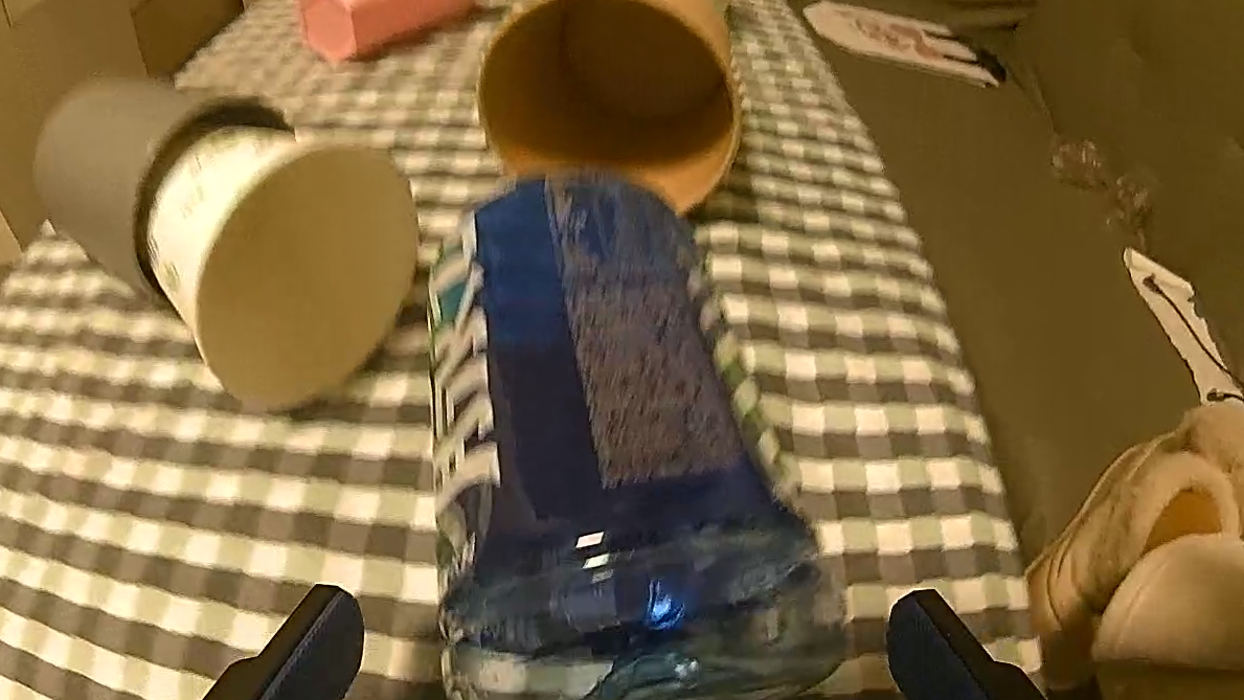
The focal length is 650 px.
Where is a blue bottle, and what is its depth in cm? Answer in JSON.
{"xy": [632, 580], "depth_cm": 8.8}
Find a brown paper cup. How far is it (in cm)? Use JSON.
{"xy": [614, 74], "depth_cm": 25.3}
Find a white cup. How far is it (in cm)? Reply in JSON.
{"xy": [277, 240], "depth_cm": 13.2}
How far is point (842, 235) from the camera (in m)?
0.233
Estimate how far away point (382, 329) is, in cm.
17.9
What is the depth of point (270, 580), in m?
0.136
